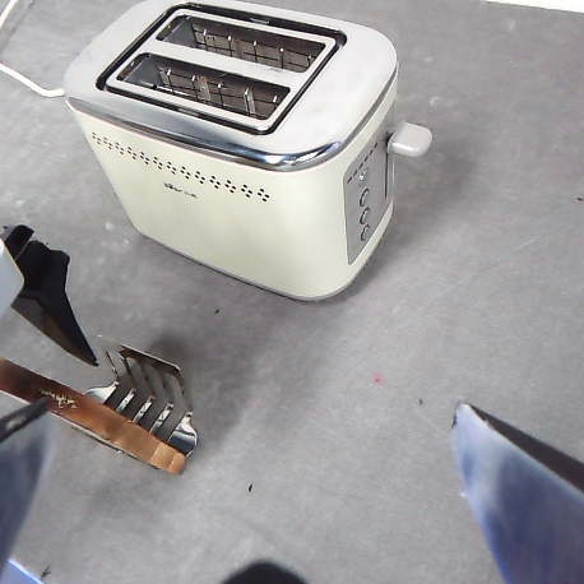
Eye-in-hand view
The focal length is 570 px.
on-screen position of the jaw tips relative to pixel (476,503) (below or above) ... above
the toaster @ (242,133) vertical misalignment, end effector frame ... up 4.0 centimeters
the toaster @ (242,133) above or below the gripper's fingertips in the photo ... above
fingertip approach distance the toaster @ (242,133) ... 28.6 centimeters
